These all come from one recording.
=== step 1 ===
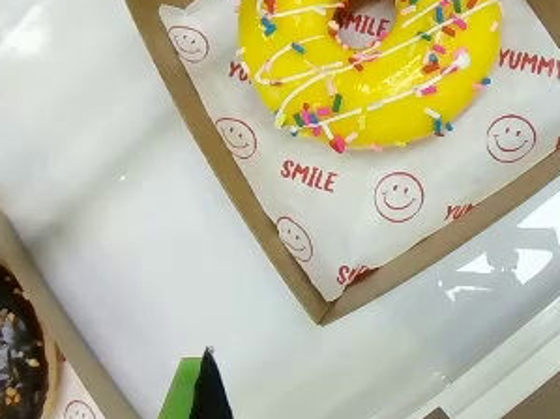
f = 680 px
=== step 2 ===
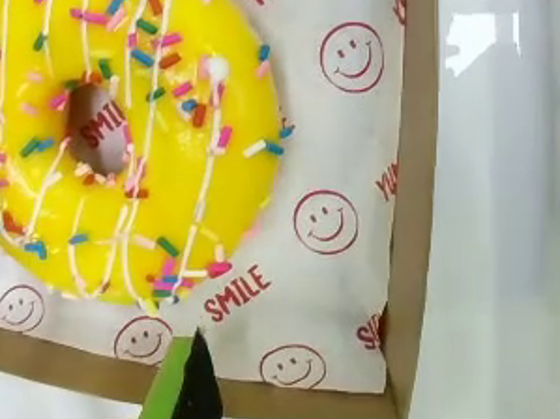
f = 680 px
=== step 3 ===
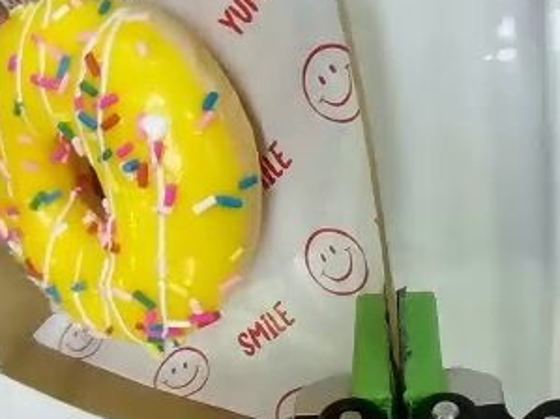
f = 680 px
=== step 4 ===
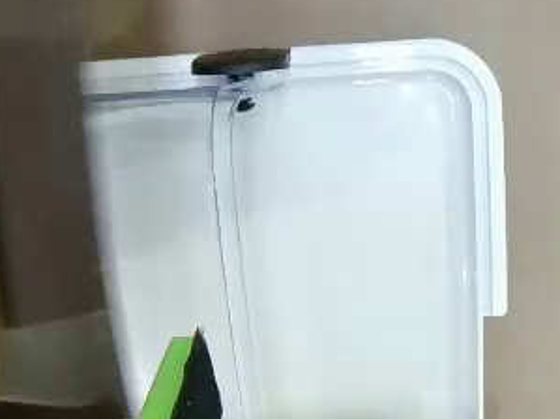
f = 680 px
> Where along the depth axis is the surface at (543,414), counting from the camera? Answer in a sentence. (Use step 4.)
The surface at (543,414) lies at roughly 462 mm from the camera.
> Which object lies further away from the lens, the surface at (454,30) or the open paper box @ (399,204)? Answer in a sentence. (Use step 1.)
Comparing the surface at (454,30) with the open paper box @ (399,204), the object at greater depth is the open paper box @ (399,204).
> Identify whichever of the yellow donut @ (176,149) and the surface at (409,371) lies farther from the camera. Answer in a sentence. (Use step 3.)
Checking the yellow donut @ (176,149) against the surface at (409,371), the farther from the camera turns out to be the yellow donut @ (176,149).
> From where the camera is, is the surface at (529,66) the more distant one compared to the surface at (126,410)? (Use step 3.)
no
